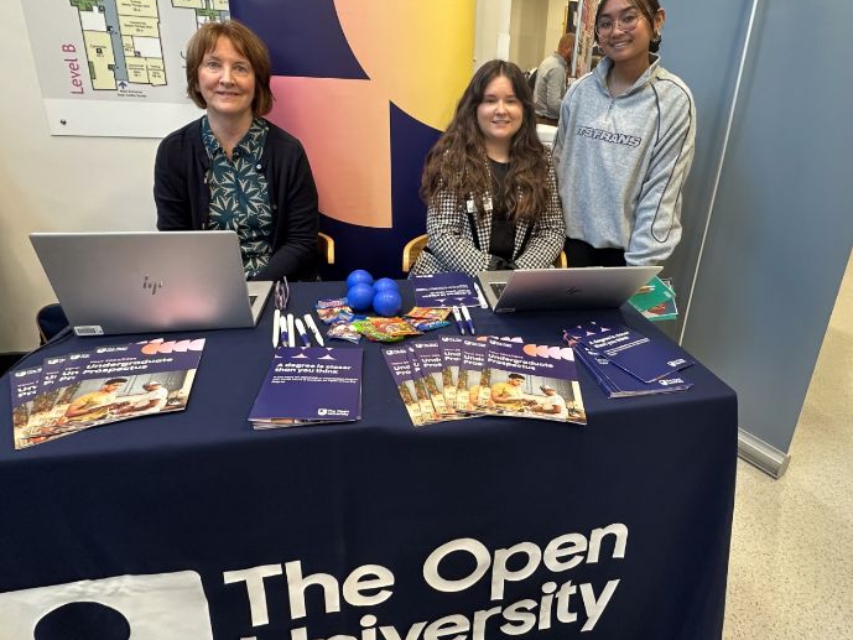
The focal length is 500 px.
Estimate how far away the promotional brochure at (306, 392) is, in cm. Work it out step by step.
Edge pixels: (250, 410), (362, 409)
Physical span ≈ 18.8 cm
Span in pixels = sqrt((362 - 250)^2 + (410 - 409)^2) = 112 px
Distance = focal length * physical span / span in pixels = 500 * 18.8 / 112 = 83.9 cm
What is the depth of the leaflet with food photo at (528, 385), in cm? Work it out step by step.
Edge pixels: (483, 383), (580, 383)
Physical span ≈ 17.6 cm
Span in pixels = 580 - 483 = 97 px
Distance = focal length * physical span / span in pixels = 500 * 17.6 / 97 = 90.7 cm
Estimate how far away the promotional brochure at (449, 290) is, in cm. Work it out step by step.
Edge pixels: (413, 288), (481, 291)
Physical span ≈ 16.7 cm
Span in pixels = sqrt((481 - 413)^2 + (291 - 288)^2) = 68 px
Distance = focal length * physical span / span in pixels = 500 * 16.7 / 68 = 122.8 cm
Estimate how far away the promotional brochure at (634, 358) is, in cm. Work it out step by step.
Edge pixels: (578, 359), (689, 360)
Physical span ≈ 22.2 cm
Span in pixels = sqrt((689 - 578)^2 + (360 - 359)^2) = 111 px
Distance = focal length * physical span / span in pixels = 500 * 22.2 / 111 = 100.0 cm
